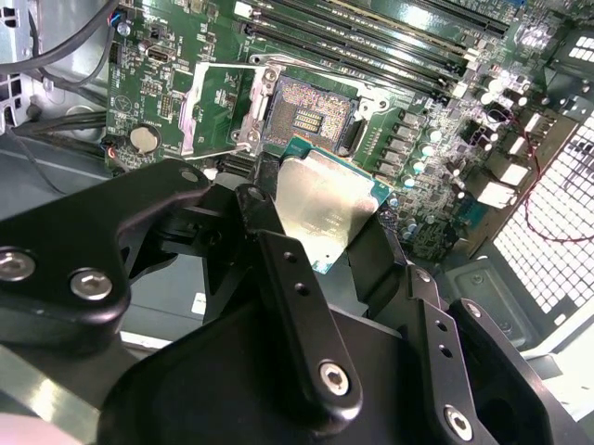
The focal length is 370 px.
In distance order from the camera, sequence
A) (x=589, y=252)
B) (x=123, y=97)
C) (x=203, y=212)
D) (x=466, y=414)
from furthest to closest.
(x=123, y=97), (x=589, y=252), (x=203, y=212), (x=466, y=414)

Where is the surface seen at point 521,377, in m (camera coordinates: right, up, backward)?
(0.056, -0.039, -0.091)

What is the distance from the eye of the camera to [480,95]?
0.843 ft

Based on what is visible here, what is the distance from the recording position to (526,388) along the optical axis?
0.291 ft

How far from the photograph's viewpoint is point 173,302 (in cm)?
28.7

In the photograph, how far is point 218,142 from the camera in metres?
0.281

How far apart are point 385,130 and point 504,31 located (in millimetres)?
96

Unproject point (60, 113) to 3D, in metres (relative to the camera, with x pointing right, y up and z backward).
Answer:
(-0.185, 0.084, -0.286)

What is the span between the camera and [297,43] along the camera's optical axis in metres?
0.240

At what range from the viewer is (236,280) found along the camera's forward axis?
0.097 m

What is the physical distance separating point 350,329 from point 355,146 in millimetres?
209

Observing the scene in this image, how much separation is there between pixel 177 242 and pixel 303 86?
0.606ft

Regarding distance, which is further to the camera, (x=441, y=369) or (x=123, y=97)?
(x=123, y=97)

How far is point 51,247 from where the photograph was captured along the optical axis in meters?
0.065

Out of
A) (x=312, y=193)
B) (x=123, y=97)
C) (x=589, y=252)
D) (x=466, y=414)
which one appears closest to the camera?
(x=466, y=414)

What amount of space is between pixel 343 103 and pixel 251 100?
0.217ft

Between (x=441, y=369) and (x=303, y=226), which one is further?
(x=303, y=226)

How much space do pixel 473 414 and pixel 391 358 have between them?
20 millimetres

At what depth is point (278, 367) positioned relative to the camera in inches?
2.68

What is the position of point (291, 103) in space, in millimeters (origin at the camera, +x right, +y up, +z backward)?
(-3, 84, -262)

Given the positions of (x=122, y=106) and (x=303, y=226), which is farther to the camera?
(x=122, y=106)

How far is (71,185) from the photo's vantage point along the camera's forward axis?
10.65 inches

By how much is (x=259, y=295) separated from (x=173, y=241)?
0.115 ft
